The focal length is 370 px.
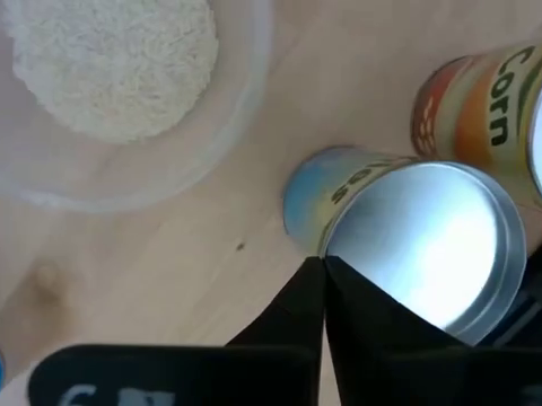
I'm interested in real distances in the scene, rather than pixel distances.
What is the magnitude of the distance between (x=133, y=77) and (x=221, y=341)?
0.166m

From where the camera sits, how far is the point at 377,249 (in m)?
0.127

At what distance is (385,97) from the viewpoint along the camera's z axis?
0.659 ft

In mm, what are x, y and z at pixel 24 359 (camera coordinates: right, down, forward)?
(-159, 101, 239)

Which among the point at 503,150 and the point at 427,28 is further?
the point at 427,28

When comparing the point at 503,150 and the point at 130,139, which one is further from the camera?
the point at 130,139

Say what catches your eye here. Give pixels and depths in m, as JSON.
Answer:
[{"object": "corn can", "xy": [538, 125], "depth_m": 0.111}, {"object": "blue can", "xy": [419, 241], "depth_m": 0.127}]

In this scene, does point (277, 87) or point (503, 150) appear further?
point (277, 87)

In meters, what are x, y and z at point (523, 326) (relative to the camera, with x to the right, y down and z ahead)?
(0.156, 0.077, 0.217)

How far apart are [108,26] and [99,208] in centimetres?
9.8

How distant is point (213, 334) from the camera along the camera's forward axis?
0.776ft

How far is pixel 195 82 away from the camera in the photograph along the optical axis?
190 millimetres

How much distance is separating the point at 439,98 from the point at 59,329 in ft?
0.852

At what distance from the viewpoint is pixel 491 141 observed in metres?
0.132

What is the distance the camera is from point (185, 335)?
23.6 cm

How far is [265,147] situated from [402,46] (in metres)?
0.092

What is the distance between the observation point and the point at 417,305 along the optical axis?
13.1cm

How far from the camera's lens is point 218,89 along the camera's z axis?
0.196 meters
